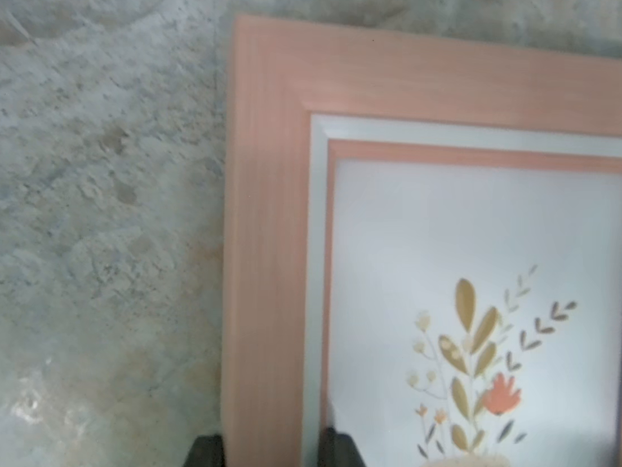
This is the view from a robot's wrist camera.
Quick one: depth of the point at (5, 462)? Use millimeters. About 90 millimeters from the camera.
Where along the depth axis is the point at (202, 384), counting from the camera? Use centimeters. It's about 10.1 centimeters away.
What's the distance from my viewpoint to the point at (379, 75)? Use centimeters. It's about 8.8 centimeters away.
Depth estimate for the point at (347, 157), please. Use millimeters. About 96 millimeters.
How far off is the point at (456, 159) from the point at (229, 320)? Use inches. ~2.7 inches
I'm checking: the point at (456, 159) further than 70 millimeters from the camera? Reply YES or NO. YES
